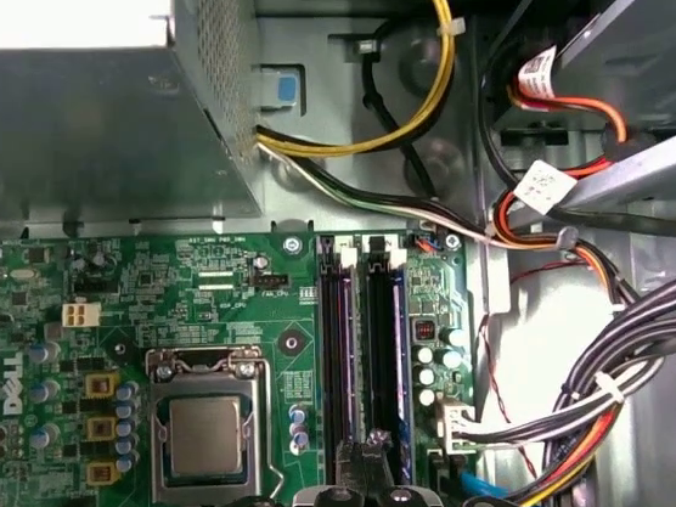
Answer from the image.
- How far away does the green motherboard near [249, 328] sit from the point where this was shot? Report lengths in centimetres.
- 21.2 cm or so.
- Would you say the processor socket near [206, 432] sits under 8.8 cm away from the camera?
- no
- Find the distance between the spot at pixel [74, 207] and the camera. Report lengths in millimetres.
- Maybe 191 mm.
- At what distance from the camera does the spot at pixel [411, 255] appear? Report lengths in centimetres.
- The depth is 22.0 cm.
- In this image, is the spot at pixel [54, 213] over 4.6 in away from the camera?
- yes
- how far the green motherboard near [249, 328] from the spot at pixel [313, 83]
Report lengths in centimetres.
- About 12.2 cm apart.
